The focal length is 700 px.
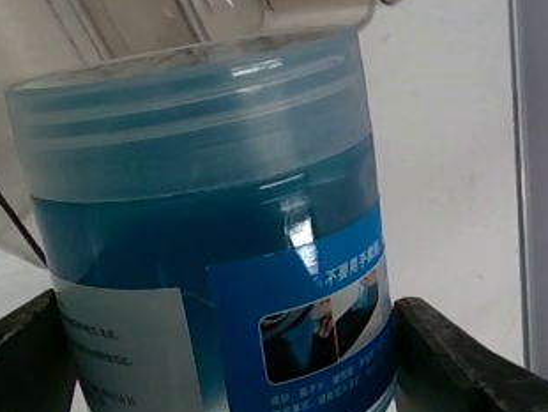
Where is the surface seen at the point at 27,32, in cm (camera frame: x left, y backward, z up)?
(8.3, -23.3, 5.8)

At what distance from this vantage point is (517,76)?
463 mm

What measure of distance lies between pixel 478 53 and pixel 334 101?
0.34 meters

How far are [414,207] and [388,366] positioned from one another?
0.918 feet

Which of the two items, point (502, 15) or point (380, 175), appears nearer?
point (380, 175)

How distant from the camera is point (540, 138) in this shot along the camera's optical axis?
52.3cm

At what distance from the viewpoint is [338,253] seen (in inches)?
4.34

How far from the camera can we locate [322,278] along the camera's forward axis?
10.9 centimetres

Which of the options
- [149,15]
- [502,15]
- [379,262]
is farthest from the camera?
[502,15]

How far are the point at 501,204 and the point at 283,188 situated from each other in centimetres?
39.0

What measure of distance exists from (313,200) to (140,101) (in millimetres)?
30

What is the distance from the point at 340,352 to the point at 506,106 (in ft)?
1.24

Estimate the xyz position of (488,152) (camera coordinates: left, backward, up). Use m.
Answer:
(-0.136, -0.444, 0.034)

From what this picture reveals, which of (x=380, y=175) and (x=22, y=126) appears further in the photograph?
(x=380, y=175)

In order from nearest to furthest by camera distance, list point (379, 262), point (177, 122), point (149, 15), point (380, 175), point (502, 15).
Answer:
point (177, 122)
point (379, 262)
point (149, 15)
point (380, 175)
point (502, 15)

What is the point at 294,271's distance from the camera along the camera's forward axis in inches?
4.17

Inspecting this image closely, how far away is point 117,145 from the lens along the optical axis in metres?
0.10

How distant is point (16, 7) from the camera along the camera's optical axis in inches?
9.02

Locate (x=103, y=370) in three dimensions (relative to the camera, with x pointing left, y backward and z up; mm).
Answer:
(28, -113, -27)

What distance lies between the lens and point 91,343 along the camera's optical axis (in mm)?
113

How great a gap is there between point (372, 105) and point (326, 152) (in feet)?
0.85

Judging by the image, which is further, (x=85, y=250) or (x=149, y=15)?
(x=149, y=15)

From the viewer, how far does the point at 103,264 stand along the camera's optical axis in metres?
0.10
